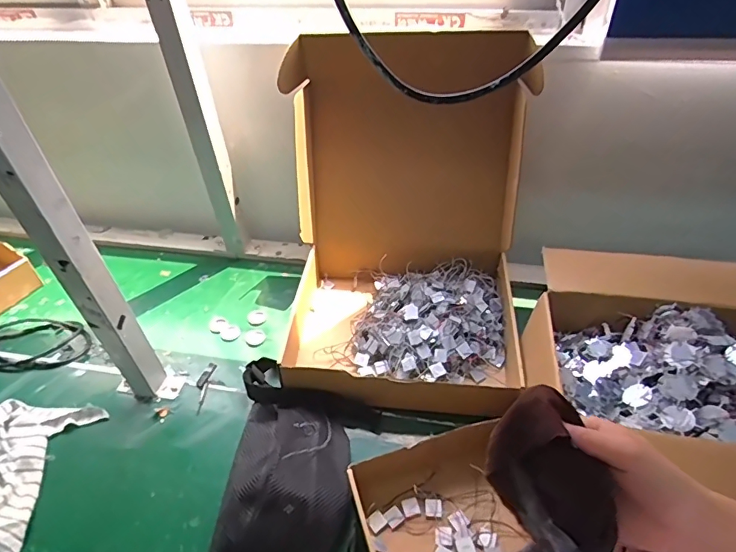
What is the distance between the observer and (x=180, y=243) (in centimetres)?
105.1

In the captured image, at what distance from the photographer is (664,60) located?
2.316ft

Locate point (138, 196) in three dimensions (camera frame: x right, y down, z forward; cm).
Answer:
(-50.5, -17.5, 104.7)

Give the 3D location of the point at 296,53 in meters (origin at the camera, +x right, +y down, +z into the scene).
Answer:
(-0.111, -0.343, 0.732)

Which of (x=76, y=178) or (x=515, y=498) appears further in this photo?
(x=76, y=178)

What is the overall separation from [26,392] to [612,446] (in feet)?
2.763

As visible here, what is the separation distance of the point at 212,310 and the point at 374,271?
0.316 metres

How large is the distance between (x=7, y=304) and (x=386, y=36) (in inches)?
34.10

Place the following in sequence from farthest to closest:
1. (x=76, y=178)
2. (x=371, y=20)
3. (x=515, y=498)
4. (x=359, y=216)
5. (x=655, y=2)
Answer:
(x=76, y=178), (x=359, y=216), (x=371, y=20), (x=655, y=2), (x=515, y=498)

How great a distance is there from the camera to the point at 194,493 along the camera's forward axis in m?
0.636

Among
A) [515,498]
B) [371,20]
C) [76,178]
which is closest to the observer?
[515,498]

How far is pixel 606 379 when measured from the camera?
0.608 meters

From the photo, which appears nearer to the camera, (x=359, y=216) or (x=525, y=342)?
(x=525, y=342)

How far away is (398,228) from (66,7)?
0.743 m

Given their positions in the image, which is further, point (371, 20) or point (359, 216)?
point (359, 216)

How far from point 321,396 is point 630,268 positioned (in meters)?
0.536

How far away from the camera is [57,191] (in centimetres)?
52.2

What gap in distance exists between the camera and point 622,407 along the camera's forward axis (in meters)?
0.586

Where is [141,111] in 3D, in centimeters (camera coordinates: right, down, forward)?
(-44.5, -32.3, 93.5)

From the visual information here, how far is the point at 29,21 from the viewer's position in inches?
35.13

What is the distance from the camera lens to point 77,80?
904 mm

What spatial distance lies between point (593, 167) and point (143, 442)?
91.7cm

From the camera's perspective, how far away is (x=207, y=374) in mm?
764
